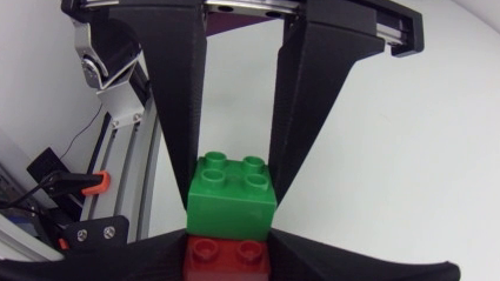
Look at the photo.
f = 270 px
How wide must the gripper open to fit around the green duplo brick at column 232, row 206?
0.030 m
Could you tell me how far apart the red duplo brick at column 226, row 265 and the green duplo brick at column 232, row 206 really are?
0.022 m
